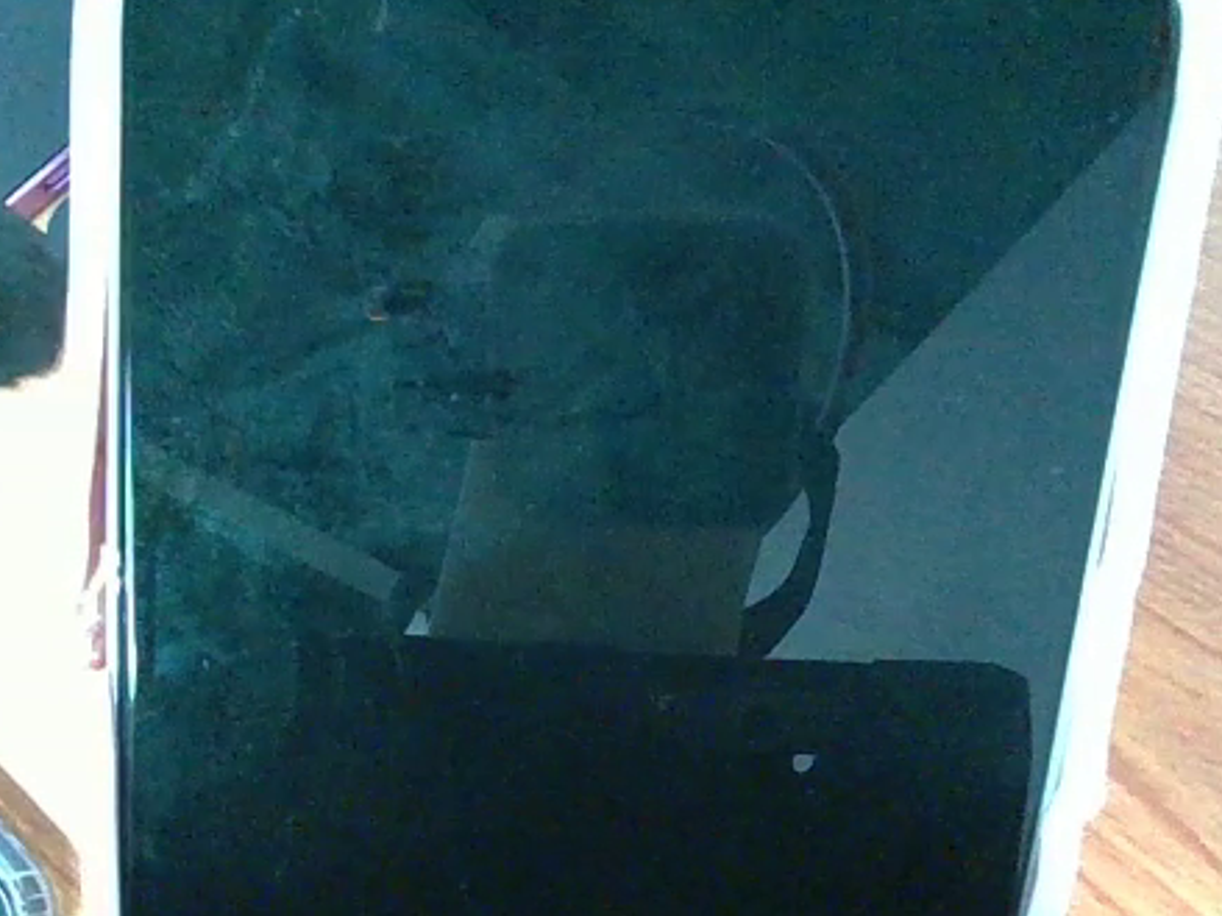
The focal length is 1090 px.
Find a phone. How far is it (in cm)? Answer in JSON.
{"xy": [627, 349], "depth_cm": 8.1}
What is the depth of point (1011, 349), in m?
0.076
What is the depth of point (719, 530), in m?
0.084
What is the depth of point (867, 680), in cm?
8.3
